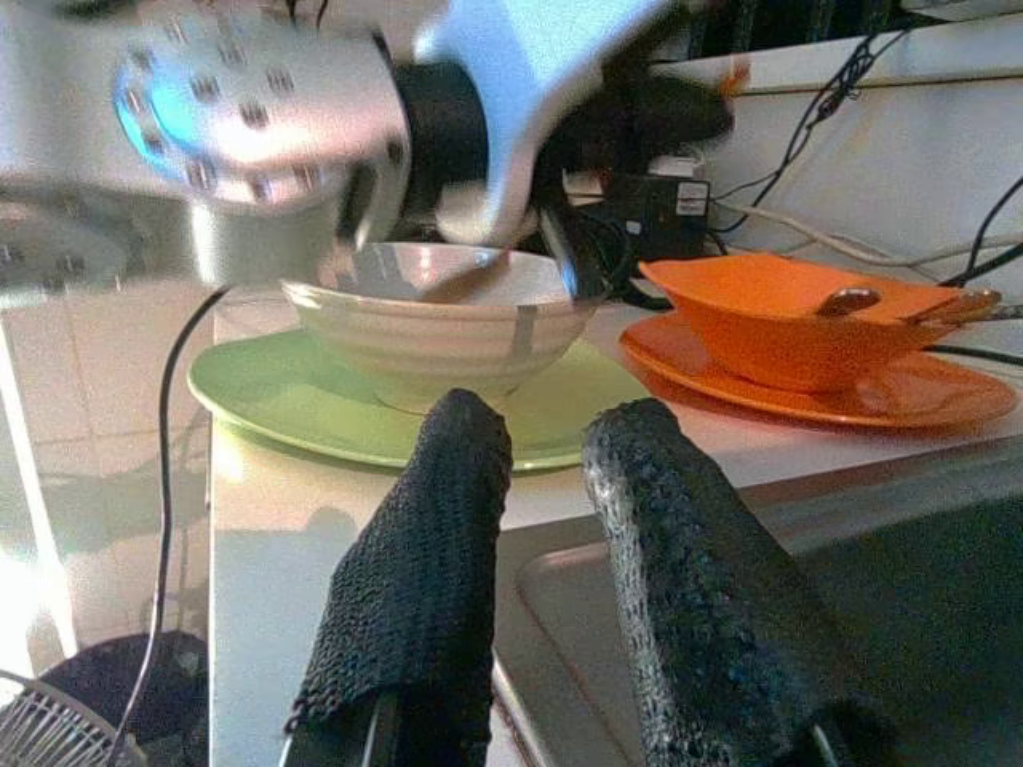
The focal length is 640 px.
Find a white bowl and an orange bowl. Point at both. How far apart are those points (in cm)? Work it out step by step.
White bowl: at (417, 350), depth ≈ 26.1 cm
Orange bowl: at (761, 342), depth ≈ 34.9 cm
Offset in the image plane ≈ 17.5 cm
Depth offset = 34.9 - 26.1 = 8.8 cm
Total distance = √(offset in the image plane² + depth offset²) = √(17.5² + 8.8²) = 19.6 cm
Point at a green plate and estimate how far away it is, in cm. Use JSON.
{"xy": [275, 384], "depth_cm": 34.9}
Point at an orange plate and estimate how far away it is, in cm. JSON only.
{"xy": [921, 390], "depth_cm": 37.4}
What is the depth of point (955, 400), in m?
0.359
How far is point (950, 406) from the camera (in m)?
0.354
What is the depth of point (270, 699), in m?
0.174
